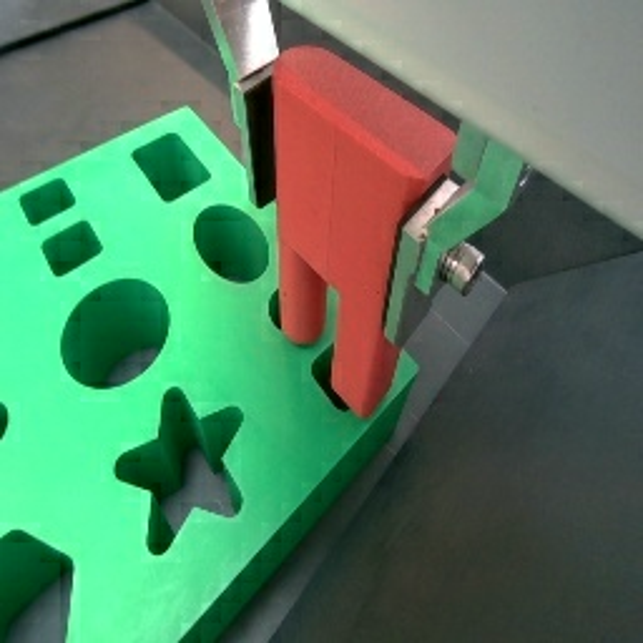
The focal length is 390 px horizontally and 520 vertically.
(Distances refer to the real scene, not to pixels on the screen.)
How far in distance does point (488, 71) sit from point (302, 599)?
0.598 feet

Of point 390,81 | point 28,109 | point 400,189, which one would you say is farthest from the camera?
point 28,109

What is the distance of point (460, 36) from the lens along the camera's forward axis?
69 millimetres

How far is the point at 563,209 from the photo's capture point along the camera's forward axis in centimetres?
25.6

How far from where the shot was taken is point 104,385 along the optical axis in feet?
0.769

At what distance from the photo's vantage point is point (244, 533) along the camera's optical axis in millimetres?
158

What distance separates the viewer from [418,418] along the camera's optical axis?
243 mm

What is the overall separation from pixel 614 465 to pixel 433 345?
0.131m

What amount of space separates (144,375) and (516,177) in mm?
168

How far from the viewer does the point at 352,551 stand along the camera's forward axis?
18.9 cm

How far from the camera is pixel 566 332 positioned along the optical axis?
215 millimetres

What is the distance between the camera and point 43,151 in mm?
338

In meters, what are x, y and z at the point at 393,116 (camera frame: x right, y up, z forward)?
(0.024, 0.046, 0.117)

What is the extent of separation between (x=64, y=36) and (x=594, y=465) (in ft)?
1.815

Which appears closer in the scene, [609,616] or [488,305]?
[609,616]

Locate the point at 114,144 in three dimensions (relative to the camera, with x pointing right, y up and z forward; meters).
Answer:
(-0.138, 0.092, 0.269)

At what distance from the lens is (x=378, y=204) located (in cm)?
11.6

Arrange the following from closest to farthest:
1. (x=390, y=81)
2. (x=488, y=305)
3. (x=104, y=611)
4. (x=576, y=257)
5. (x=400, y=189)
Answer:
(x=400, y=189), (x=104, y=611), (x=576, y=257), (x=488, y=305), (x=390, y=81)

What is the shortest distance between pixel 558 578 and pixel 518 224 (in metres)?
0.201

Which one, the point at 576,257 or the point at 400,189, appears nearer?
the point at 400,189

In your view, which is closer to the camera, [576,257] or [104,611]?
[104,611]

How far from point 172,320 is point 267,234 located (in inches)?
2.71

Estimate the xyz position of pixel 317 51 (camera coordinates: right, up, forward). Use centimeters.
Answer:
(0.1, 6.9, 13.3)
